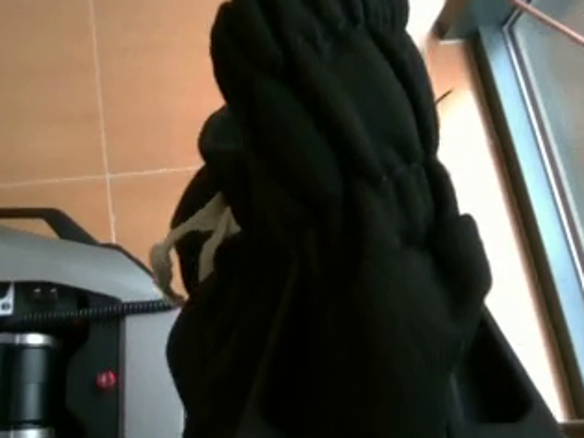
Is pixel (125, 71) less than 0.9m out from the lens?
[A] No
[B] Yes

A

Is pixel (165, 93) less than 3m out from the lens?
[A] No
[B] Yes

B

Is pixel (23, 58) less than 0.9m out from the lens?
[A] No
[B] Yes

A

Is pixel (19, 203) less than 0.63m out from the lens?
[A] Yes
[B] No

B

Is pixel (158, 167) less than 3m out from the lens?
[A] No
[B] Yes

B

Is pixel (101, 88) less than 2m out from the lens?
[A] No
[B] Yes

B

